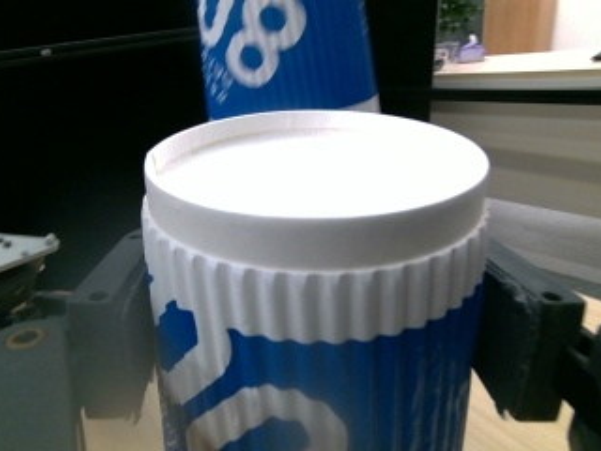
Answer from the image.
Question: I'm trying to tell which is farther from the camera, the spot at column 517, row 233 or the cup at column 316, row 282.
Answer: The spot at column 517, row 233, I'd say.

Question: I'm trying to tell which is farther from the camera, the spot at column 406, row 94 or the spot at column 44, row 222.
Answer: The spot at column 406, row 94, I'd say.

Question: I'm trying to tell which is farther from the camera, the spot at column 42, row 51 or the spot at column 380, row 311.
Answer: The spot at column 42, row 51, I'd say.

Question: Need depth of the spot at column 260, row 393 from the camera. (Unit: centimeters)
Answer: Roughly 6.2 cm from the viewpoint.

